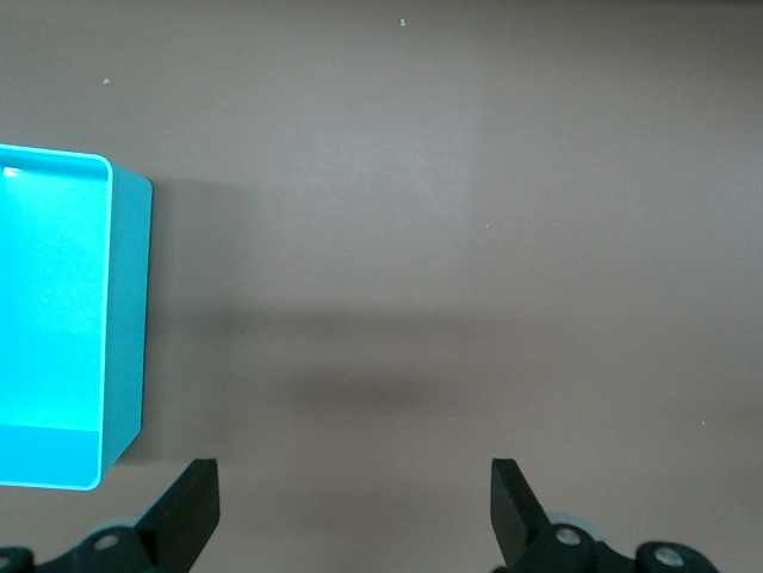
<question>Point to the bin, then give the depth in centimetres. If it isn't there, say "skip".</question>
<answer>[125, 322], 46.6 centimetres</answer>
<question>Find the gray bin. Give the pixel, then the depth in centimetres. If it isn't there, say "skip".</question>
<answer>skip</answer>
